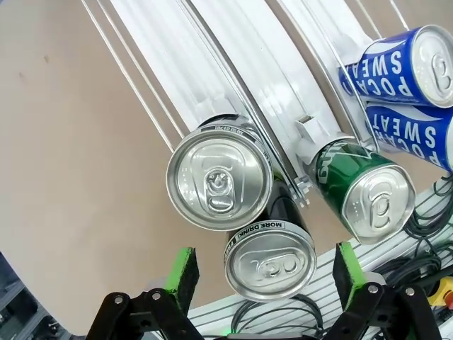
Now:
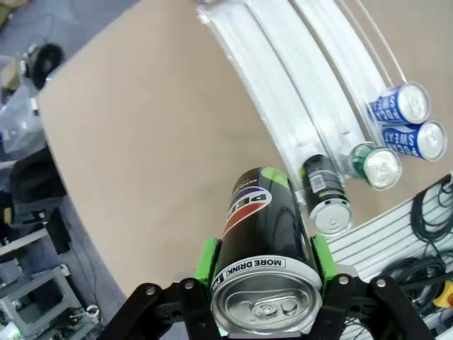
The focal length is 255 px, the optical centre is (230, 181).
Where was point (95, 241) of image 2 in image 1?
[21, 276]
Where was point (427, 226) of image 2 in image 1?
[419, 220]
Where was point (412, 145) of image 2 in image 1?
[432, 147]
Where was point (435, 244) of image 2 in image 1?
[429, 239]
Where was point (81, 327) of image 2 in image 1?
[62, 334]
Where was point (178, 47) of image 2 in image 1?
[53, 23]
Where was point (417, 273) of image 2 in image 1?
[409, 275]
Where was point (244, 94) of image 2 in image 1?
[139, 73]
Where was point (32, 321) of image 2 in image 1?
[16, 334]
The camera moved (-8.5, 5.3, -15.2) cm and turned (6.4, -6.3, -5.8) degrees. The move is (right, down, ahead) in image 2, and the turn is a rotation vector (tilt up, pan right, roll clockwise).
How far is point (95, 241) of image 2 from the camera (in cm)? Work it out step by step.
In image 1: (21, 276)
Lens distortion: too large to triangulate
Depth ~ 55.4 cm
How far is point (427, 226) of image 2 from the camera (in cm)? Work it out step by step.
In image 1: (419, 220)
Lens distortion: too large to triangulate
Depth ~ 52.6 cm
